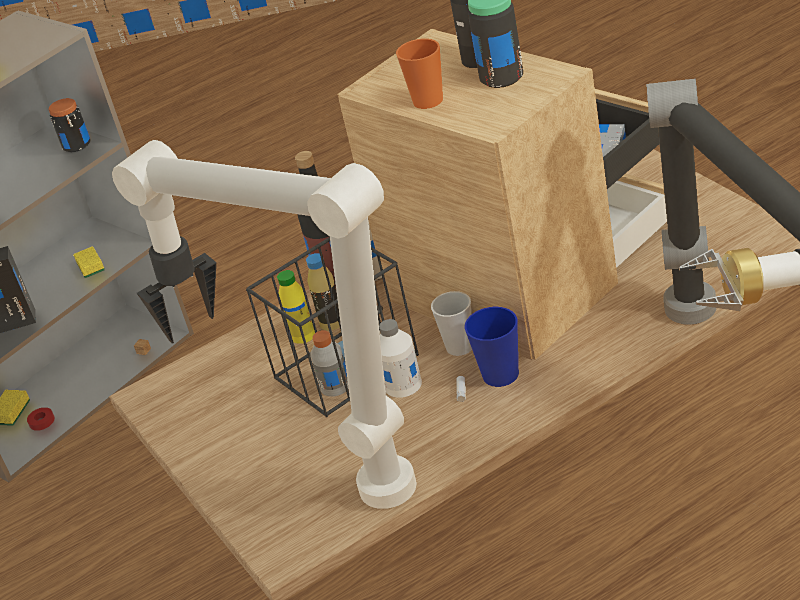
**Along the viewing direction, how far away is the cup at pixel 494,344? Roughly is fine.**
around 2.3 m

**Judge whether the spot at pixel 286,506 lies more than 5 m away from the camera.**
nope

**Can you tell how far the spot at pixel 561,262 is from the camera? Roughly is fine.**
around 2.4 m

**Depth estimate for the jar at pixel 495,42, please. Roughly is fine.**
around 2.3 m

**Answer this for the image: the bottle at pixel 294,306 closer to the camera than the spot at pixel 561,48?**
yep

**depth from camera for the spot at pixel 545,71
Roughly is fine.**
around 2.3 m

